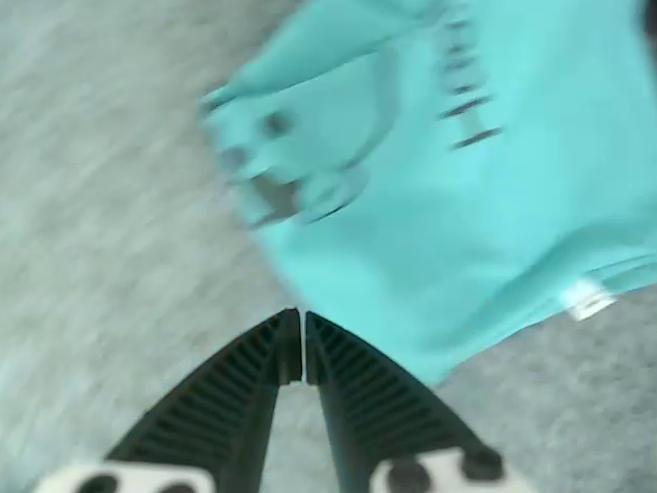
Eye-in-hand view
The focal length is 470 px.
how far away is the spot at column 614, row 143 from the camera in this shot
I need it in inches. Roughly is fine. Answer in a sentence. Measured from the camera, the spot at column 614, row 143 is 7 in away.
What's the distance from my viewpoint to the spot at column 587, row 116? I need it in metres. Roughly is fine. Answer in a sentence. The distance between the lens and the spot at column 587, row 116 is 0.18 m.
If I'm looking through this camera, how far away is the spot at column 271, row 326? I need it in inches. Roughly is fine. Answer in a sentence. The camera sees the spot at column 271, row 326 at a depth of 5 in.
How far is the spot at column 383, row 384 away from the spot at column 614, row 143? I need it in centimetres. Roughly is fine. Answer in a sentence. Measured point to point, the spot at column 383, row 384 and the spot at column 614, row 143 are 15 cm apart.
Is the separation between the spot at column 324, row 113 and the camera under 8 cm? no
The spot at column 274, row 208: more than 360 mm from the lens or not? no
